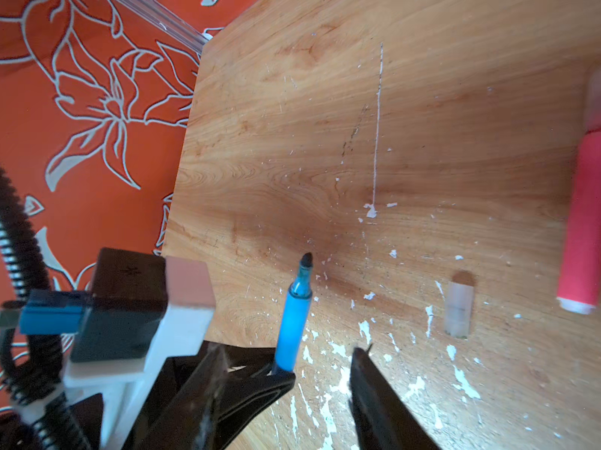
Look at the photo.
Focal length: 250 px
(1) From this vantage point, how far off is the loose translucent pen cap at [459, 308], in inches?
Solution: The camera is 7.5 inches from the loose translucent pen cap at [459, 308].
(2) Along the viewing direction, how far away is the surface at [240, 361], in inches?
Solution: 6.7 inches from the camera.
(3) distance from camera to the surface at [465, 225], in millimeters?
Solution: Approximately 204 millimeters.
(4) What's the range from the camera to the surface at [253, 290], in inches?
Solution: It's 14.4 inches away.
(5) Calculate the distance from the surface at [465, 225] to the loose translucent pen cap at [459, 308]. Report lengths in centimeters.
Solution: It comes to 5.9 centimeters.
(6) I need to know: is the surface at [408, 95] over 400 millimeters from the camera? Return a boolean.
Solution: false
